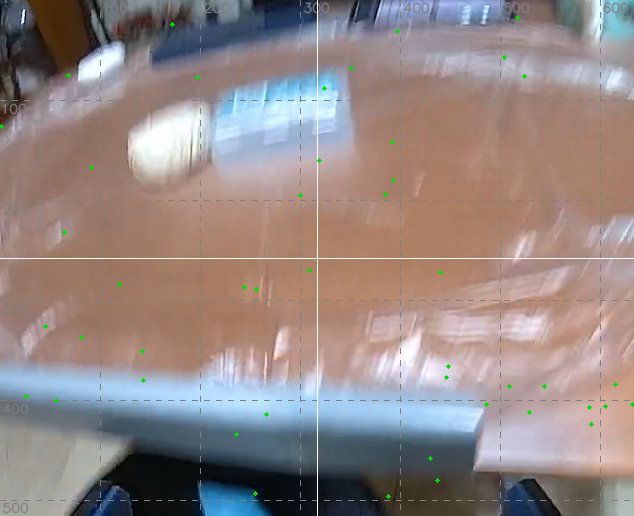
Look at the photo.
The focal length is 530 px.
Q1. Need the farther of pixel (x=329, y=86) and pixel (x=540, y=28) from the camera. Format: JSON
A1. {"estimate": "pixel (x=540, y=28)"}

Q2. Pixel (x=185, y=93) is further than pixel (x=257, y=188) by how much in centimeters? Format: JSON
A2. {"estimate_cm": 13.1}

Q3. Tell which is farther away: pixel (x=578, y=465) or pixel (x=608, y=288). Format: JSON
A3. {"estimate": "pixel (x=608, y=288)"}

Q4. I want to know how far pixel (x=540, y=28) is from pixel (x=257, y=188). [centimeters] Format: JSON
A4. {"estimate_cm": 27.5}

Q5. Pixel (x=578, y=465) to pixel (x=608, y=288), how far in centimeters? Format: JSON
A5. {"estimate_cm": 7.0}

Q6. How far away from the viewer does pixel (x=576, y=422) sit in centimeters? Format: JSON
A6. {"estimate_cm": 14.9}

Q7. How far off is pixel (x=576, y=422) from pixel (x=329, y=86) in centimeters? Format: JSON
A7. {"estimate_cm": 21.9}

